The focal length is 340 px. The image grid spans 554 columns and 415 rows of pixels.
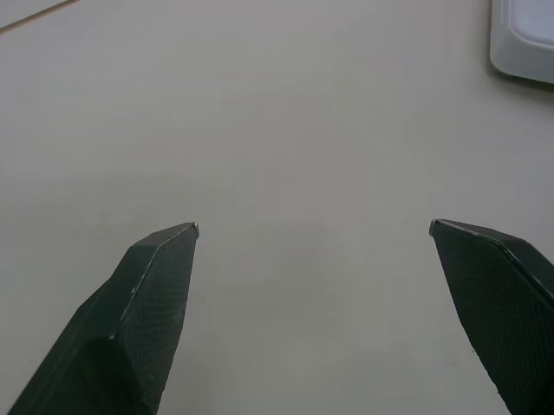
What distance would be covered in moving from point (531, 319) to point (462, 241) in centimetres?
2.6

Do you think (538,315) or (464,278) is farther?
(464,278)

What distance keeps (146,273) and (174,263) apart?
1.5cm

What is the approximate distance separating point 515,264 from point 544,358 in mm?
17

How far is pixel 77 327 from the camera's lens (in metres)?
0.057

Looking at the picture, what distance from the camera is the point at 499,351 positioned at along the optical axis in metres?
0.070

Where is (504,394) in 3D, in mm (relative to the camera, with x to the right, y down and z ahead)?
(46, 38, 68)

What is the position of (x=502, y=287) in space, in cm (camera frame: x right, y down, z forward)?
(4.6, 1.6, 6.9)

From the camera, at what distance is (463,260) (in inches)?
3.29

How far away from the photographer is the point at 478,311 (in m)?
0.077

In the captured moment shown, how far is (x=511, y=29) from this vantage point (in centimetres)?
18.7

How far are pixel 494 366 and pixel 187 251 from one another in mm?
76

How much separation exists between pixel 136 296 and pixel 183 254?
2.7 cm

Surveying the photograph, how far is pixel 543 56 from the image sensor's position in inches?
7.22

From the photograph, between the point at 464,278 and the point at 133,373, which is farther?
the point at 464,278

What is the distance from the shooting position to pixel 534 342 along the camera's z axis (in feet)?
0.199

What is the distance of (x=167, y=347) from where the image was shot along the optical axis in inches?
2.88

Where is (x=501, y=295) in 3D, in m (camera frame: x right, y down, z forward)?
(0.046, 0.018, 0.069)

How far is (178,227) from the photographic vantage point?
97mm
